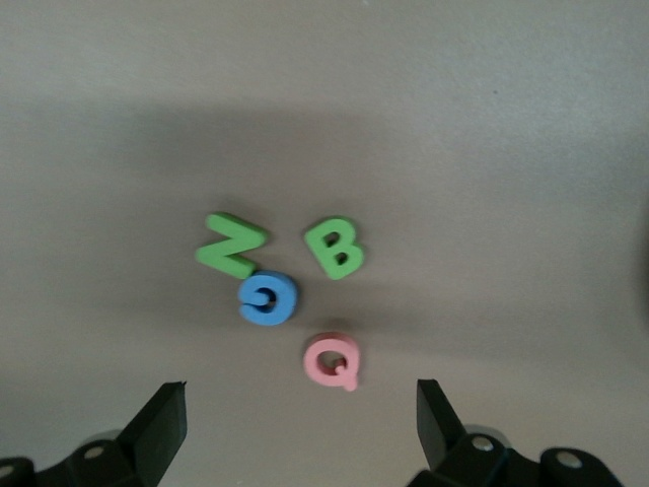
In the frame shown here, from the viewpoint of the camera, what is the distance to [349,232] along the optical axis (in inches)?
8.18

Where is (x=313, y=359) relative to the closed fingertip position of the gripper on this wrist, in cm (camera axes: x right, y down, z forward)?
(0.3, 0.8, 6.9)

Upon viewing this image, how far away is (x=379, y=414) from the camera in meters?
0.249

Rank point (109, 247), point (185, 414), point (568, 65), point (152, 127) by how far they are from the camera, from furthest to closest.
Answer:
point (109, 247) > point (152, 127) > point (568, 65) > point (185, 414)

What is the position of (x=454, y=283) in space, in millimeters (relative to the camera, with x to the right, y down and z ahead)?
(71, 21, 219)

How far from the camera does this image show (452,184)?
0.203 metres

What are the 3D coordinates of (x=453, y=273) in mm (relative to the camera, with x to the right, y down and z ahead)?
(70, 16, 218)

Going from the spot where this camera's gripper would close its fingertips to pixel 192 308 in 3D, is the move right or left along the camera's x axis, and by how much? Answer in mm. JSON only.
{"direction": "left", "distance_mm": 70}

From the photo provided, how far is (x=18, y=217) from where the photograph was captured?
8.84 inches

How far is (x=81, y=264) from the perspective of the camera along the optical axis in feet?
0.758

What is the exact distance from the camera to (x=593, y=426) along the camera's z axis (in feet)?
0.792

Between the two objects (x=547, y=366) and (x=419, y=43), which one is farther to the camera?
(x=547, y=366)

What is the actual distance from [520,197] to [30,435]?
1.165 ft

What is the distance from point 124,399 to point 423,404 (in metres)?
0.214

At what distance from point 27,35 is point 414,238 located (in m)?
0.222

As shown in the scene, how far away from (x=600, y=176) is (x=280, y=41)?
0.568 ft

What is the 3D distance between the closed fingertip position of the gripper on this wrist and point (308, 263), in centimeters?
7.6

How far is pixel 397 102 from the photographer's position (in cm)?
19.3

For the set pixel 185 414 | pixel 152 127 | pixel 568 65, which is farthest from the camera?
pixel 152 127

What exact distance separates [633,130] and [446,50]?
100mm

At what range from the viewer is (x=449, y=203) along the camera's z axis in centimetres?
20.6

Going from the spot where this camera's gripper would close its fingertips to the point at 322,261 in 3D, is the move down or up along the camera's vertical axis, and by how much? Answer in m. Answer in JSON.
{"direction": "up", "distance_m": 0.051}

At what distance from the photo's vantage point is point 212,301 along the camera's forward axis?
233 mm

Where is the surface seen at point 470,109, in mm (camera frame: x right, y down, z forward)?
(70, -67, 191)

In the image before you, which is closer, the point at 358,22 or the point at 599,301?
the point at 358,22

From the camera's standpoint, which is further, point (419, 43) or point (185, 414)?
point (419, 43)

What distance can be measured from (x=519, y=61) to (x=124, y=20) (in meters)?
0.191
